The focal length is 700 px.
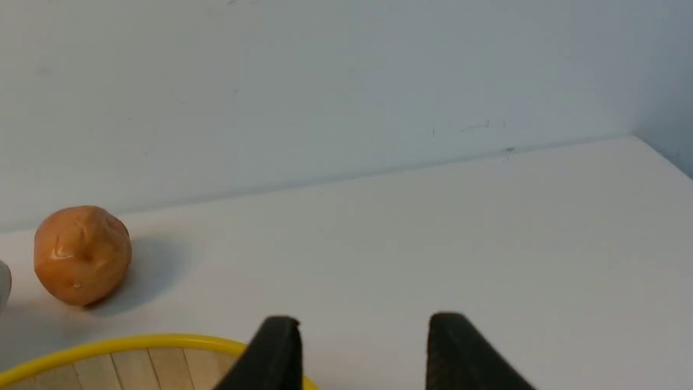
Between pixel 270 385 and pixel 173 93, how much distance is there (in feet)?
1.618

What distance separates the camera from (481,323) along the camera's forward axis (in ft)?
1.361

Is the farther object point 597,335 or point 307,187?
point 307,187

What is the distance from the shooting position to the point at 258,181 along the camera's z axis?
599 millimetres

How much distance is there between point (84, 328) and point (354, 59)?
0.928 ft

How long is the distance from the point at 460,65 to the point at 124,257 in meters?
0.299

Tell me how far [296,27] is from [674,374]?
351 millimetres

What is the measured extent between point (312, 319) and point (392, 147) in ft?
0.682

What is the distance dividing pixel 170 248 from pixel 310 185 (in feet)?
0.432

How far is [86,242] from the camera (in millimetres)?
452

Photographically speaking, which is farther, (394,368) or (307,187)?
(307,187)

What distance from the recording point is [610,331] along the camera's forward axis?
1.296ft

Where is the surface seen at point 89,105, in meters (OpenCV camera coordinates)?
(-0.204, -0.072, 0.553)

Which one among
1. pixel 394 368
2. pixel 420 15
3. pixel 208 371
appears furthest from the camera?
pixel 420 15

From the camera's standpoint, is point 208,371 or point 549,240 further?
point 549,240

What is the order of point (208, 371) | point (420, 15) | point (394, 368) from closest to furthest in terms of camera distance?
point (208, 371) < point (394, 368) < point (420, 15)

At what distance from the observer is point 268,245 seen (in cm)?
52.0

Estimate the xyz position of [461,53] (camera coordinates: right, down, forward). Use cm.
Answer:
(9.3, -11.4, 56.2)

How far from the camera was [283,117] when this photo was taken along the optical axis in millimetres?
574

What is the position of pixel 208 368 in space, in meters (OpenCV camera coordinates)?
(-0.069, 0.087, 0.352)

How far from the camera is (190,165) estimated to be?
58.6 centimetres

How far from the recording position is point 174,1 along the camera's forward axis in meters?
0.521

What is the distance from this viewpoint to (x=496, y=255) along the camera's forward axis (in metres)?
0.472
